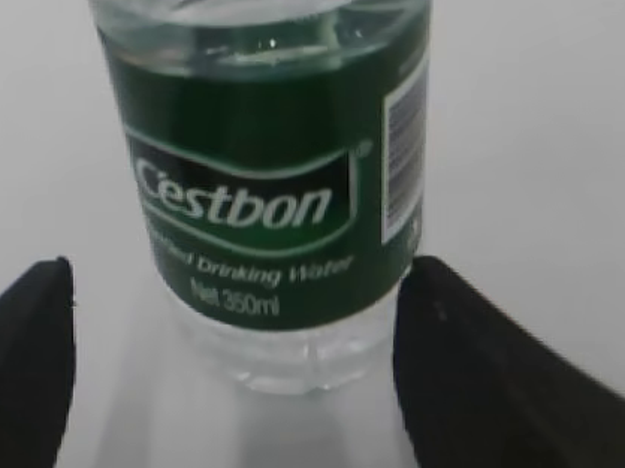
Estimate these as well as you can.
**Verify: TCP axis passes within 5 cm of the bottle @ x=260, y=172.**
yes

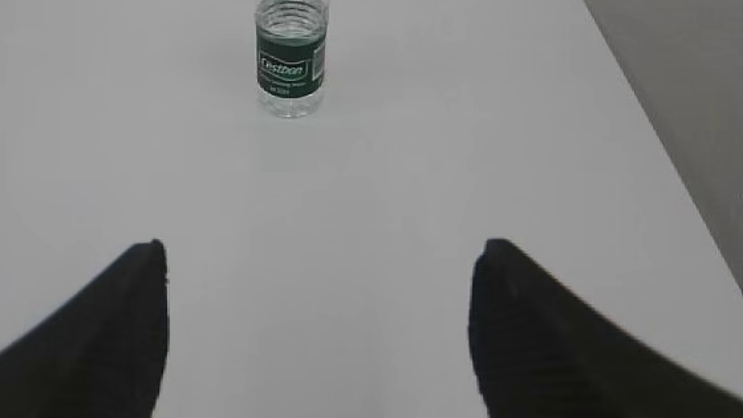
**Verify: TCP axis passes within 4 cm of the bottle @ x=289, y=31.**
no

